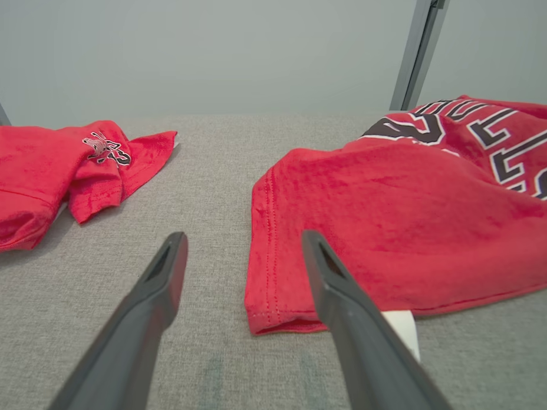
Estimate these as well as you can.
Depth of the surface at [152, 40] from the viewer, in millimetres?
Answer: The camera is 612 mm from the surface at [152, 40].
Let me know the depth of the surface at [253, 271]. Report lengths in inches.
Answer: Around 6.8 in.
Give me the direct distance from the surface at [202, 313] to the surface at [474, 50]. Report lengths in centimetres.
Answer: Just about 79.2 cm.
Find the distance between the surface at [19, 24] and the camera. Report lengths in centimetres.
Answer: I'd say 57.6 cm.
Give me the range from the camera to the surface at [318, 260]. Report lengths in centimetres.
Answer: Looks like 8.9 cm.
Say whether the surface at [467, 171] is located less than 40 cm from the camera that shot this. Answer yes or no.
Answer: yes
